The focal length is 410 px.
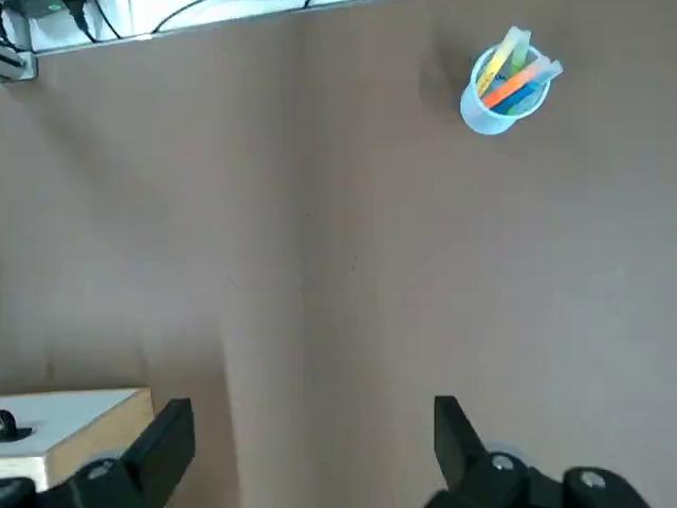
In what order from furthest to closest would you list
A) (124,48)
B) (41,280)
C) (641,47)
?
(41,280)
(124,48)
(641,47)

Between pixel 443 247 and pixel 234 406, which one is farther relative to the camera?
pixel 234 406

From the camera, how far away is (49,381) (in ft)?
2.258

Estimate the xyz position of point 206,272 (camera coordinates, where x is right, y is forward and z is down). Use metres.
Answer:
(-0.208, 0.639, 0.026)

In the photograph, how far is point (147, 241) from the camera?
0.648 m

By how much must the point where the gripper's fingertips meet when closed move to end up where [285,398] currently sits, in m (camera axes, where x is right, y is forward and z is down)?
(-0.077, 0.482, 0.168)

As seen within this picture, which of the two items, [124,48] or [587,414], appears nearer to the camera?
[587,414]

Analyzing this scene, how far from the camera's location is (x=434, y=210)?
589mm

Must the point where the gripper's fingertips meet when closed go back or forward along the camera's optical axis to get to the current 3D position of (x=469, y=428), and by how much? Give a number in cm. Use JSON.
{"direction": "back", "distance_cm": 4.2}

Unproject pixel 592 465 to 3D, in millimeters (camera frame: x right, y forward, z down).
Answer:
(365, 586, 302)

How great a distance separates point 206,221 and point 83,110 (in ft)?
0.890

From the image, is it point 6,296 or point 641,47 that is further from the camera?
point 6,296

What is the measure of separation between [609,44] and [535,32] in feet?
0.319

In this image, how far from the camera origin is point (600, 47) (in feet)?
1.793

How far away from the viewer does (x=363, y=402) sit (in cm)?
62.2

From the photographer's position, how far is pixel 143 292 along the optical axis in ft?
2.150

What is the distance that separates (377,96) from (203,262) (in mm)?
362

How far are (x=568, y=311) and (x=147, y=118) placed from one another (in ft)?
2.268

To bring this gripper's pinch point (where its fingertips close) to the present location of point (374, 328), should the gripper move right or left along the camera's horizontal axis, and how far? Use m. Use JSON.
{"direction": "right", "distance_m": 0.061}

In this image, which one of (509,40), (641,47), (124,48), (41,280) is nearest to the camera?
(509,40)

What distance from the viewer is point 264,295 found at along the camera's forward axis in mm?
630

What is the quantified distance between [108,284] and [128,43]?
37.9cm

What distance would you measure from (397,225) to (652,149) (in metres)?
0.356

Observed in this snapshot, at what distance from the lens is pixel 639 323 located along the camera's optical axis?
56.5cm

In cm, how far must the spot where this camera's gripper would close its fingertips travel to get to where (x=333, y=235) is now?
46.2

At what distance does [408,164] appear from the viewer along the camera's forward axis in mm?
589

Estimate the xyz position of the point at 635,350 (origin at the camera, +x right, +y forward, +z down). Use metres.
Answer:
(0.413, 0.569, 0.133)
